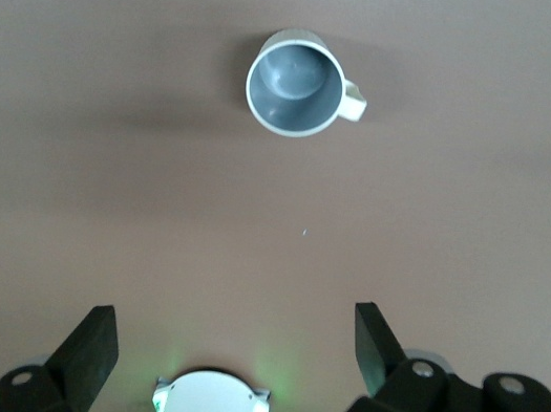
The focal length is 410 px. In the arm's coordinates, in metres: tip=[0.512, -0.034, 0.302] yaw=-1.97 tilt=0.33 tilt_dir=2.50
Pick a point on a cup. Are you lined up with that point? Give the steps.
Cup: at (297, 89)
Going straight down, the gripper lands at: (268, 121)
Error right in the image ≈ 0.027 m
Error up in the image ≈ 0.011 m
Image right, in the arm's axes = (cos(yaw), sin(yaw)) = (cos(-1.97), sin(-1.97)) = (-0.389, -0.921)
Image up, in the arm's axes = (-sin(yaw), cos(yaw)) = (0.921, -0.389)
Move = error right * image right + error up * image up = 0.027 * (-0.389, -0.921) + 0.011 * (0.921, -0.389) = (0.000, -0.029) m
New position = tip + move = (0.512, -0.034) + (0.000, -0.029) = (0.512, -0.063) m
Distance to move = sqrt(0.000^2 + (-0.029)^2) = 0.029 m
Lined up (within 0.02 m)? 0.029 >= 0.02, so no
